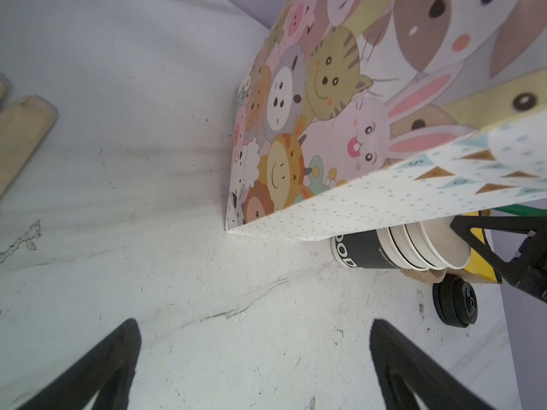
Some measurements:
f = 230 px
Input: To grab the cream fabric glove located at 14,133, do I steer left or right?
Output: Left.
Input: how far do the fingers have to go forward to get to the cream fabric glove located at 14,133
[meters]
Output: 0.155 m.
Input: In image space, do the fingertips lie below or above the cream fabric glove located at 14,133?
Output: Below.
